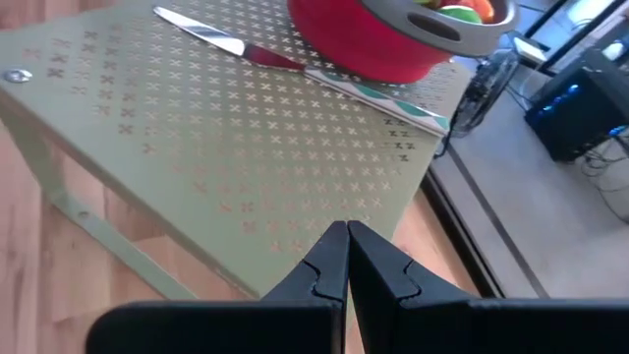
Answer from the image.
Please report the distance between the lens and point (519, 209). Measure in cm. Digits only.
191.5
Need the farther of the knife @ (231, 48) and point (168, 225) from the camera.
knife @ (231, 48)
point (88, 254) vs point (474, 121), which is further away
point (474, 121)
